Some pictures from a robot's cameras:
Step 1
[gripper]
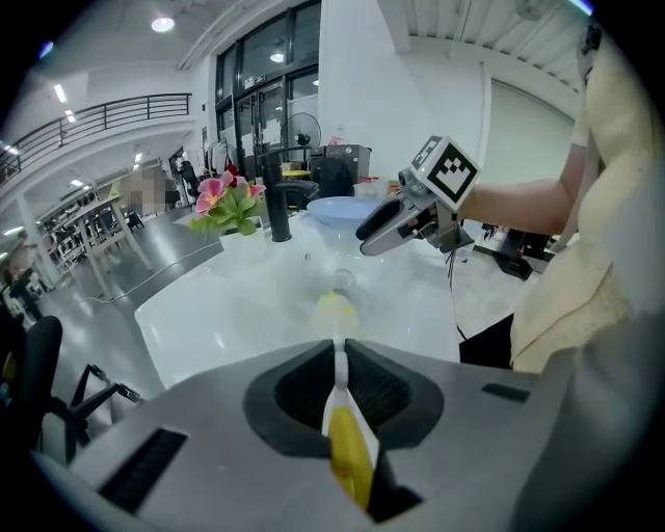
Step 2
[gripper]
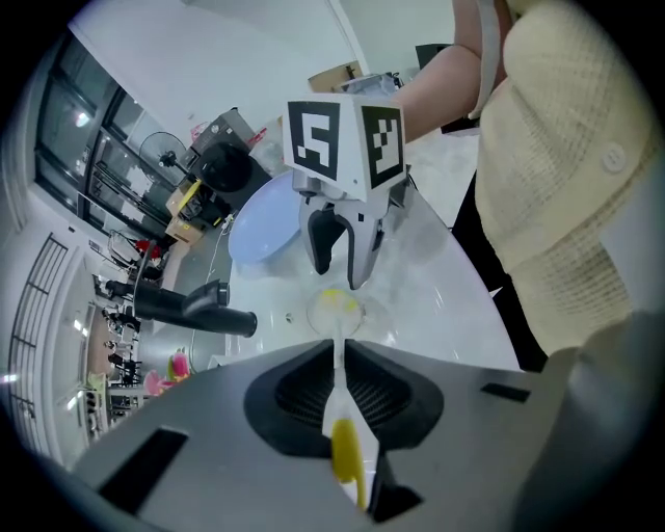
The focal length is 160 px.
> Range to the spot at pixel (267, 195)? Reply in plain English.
Around 36.7 centimetres.
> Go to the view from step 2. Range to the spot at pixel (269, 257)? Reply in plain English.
25.0 centimetres, roughly.
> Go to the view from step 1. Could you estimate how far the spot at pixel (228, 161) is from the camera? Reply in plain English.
Approximately 303.4 centimetres.
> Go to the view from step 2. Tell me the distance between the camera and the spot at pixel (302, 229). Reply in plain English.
Approximately 20.0 centimetres.
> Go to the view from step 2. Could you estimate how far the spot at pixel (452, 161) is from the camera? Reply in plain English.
The depth is 111.0 centimetres.
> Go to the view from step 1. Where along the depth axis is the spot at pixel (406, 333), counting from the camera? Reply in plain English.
Its depth is about 16.7 centimetres.
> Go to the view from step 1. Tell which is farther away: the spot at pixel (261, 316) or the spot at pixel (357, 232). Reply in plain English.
The spot at pixel (357, 232) is farther.
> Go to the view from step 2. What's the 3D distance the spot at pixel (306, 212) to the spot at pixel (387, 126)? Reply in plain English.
Somewhere around 12.8 centimetres.
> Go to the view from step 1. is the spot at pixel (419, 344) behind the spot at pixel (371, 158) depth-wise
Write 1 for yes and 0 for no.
0
